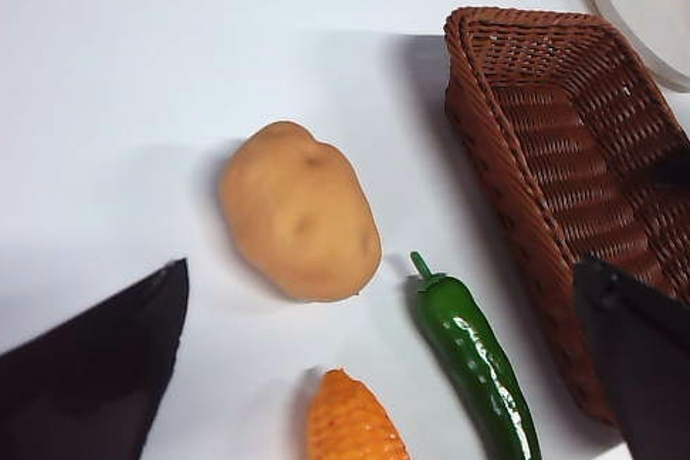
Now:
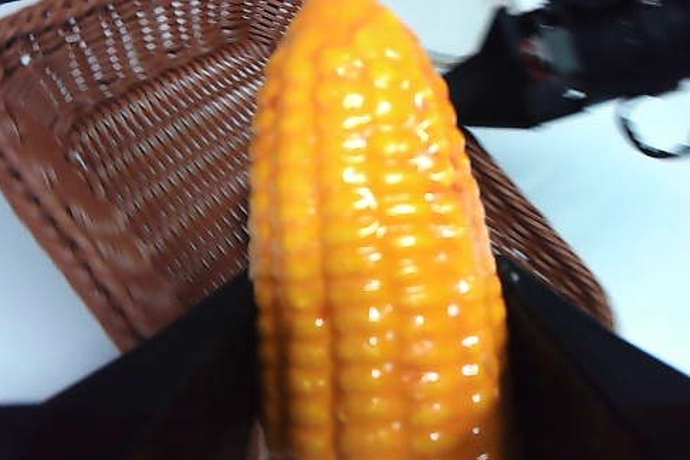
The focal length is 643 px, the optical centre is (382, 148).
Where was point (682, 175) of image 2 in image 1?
out of view
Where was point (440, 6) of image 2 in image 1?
[659, 24]
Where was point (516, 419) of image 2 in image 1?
on the gripper
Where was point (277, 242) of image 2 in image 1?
moved
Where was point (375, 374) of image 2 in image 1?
out of view
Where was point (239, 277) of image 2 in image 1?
on the gripper
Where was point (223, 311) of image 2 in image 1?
on the gripper
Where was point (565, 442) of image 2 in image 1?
on the gripper
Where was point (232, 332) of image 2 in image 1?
on the gripper
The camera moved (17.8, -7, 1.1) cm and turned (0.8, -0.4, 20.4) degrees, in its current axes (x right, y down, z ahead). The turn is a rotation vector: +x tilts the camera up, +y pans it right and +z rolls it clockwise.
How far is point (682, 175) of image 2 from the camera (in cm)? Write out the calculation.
Same point in image 1: out of view, so can't triangulate
Depth ≈ 64.7 cm
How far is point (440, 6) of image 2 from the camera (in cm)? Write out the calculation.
Same point in image 1: (659, 24)
Lens distortion: small
Corrected for the turn = (659, 24) rotated by (-0.8, 0.4, -20.4) degrees = (604, -57)
Parallax in x = 604 - 440 = 164 px
Pixels from centre = 604 - 382 = 222 px
Depth = (focal length · move right - pixels from centre · move ahead) / parallax = (643 · 17.8 - 222 · 1.1) / 164 = (11445.4 - 244.2) / 164 = 11201.2 / 164 = 68.3 cm
